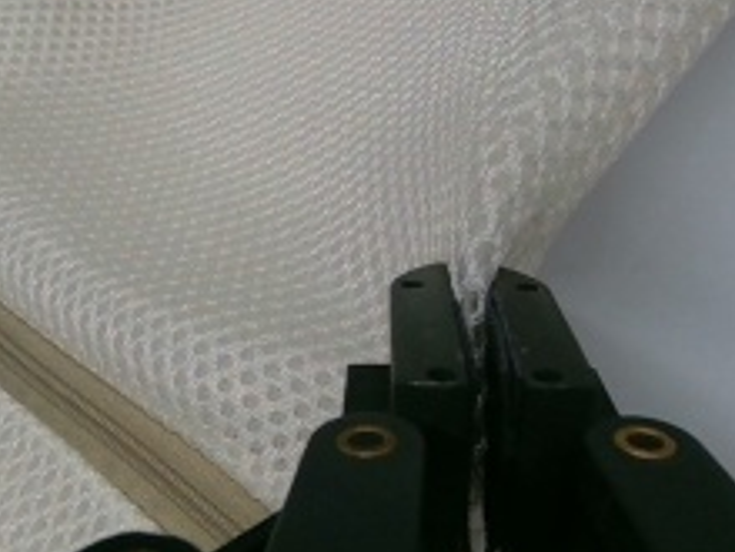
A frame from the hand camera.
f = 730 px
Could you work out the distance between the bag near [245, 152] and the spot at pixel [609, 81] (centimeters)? 9.3 cm.
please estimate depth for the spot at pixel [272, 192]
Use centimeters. 16.7 cm.
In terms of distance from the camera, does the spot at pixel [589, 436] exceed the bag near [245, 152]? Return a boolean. False
